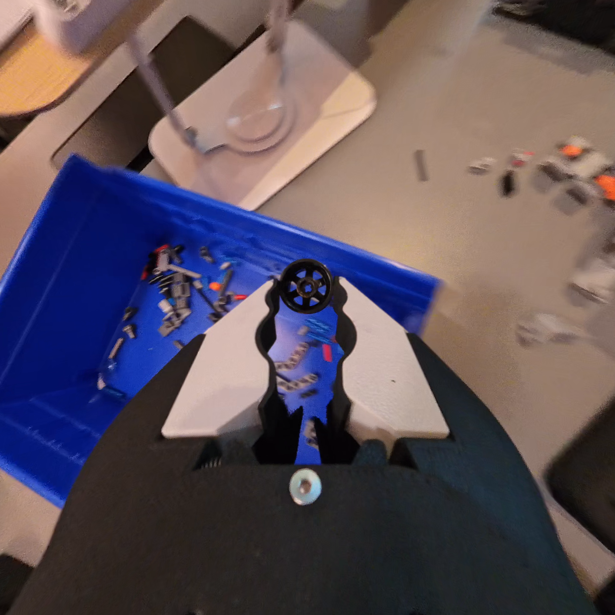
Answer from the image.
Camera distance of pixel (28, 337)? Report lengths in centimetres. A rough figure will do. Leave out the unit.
21
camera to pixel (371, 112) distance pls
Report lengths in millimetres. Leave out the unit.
275
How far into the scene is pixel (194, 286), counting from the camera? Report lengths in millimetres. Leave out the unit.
270
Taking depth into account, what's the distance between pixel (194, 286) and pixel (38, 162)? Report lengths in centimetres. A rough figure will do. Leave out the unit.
28
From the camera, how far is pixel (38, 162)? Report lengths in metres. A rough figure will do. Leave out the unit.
0.33
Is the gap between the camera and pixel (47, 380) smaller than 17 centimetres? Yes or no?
no
